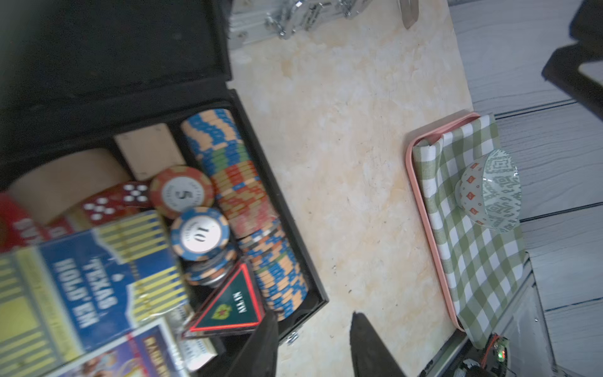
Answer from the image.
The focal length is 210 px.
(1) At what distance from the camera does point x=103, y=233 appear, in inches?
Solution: 5.0 in
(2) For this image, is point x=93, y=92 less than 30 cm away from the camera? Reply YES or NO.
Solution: YES
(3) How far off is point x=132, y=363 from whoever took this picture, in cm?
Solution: 13.1 cm
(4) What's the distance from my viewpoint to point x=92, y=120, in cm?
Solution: 13.0 cm
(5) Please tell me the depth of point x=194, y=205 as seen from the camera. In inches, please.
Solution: 6.2 in
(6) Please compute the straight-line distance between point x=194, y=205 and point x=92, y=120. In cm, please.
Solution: 7.5 cm
